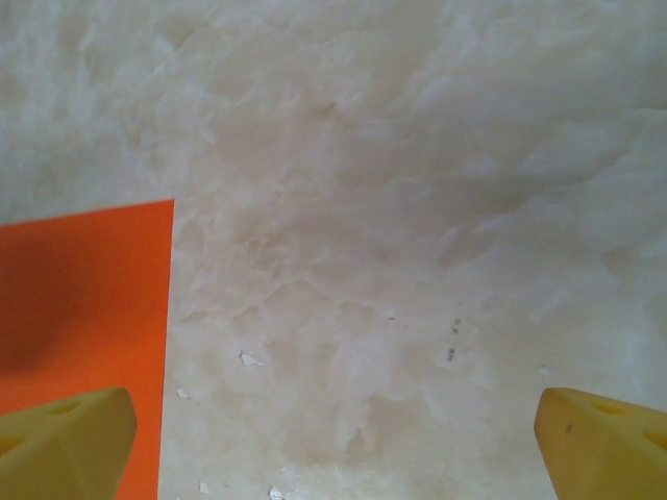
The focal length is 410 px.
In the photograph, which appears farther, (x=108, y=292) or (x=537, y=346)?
(x=108, y=292)

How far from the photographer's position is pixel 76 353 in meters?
0.29

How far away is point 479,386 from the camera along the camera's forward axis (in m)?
0.19

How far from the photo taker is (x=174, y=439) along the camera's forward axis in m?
0.25

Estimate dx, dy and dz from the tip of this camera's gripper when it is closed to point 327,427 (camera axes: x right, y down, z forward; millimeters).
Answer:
(-4, 55, 120)

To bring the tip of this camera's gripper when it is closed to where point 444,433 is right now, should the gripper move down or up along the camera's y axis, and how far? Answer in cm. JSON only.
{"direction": "down", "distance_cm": 4.9}

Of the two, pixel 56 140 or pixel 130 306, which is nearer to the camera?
pixel 130 306

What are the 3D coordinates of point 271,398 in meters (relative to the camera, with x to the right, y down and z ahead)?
(-0.035, 0.080, 0.228)

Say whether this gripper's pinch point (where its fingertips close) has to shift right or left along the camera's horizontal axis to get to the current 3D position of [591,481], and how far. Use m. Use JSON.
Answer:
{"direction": "right", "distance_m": 0.048}

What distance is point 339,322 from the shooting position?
0.22 metres

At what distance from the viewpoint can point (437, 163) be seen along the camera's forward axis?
0.21 meters

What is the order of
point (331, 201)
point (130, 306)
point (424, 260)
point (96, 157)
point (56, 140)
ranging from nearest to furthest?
1. point (424, 260)
2. point (331, 201)
3. point (130, 306)
4. point (96, 157)
5. point (56, 140)

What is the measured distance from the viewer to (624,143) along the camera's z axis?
0.598 feet

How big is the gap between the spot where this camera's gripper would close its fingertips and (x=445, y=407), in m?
0.12

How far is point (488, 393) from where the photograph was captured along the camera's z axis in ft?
0.61

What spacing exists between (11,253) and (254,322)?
0.24m

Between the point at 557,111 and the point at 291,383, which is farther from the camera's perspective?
the point at 291,383

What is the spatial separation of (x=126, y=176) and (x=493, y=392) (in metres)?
0.28

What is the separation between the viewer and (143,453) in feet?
0.84

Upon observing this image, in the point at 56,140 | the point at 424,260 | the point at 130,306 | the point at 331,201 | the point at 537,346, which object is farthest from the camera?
the point at 56,140

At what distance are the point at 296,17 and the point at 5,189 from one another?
0.966 ft

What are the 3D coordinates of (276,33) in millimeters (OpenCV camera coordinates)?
(-37, -145, 267)

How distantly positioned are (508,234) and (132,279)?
23.9 cm

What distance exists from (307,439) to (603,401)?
0.17 metres

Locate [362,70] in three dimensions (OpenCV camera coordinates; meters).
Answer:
(0.017, -0.108, 0.239)

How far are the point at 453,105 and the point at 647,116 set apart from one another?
8.6cm

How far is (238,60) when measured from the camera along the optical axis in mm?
276
